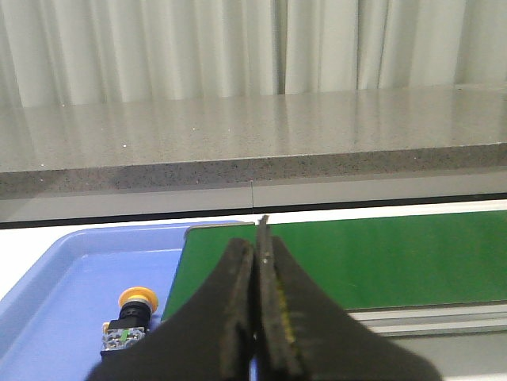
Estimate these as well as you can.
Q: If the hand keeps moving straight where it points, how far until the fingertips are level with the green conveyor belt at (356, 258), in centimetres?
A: I'd say 22.1 cm.
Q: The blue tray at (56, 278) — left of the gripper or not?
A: Yes
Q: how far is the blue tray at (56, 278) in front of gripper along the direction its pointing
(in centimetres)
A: Approx. 30.2 cm.
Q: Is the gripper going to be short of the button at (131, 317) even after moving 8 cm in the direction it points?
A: Yes
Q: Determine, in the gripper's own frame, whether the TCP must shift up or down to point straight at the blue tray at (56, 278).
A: Move down.
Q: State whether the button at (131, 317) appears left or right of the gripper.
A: Confirmed: left.
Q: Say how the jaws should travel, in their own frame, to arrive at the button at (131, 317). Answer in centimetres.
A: You'd move 10.9 cm left, 17.7 cm down and 19.5 cm forward.
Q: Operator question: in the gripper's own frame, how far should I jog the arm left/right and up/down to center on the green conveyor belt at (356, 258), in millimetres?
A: Go 101 mm right and 132 mm down.
